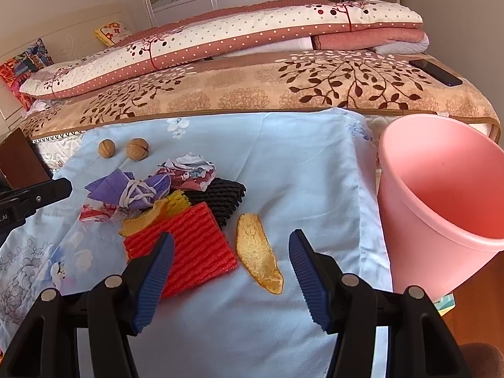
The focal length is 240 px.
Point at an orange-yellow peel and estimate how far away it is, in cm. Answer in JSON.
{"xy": [258, 253], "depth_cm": 18.6}
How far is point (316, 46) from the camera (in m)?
0.571
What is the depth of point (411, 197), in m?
0.159
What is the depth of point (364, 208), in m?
0.199
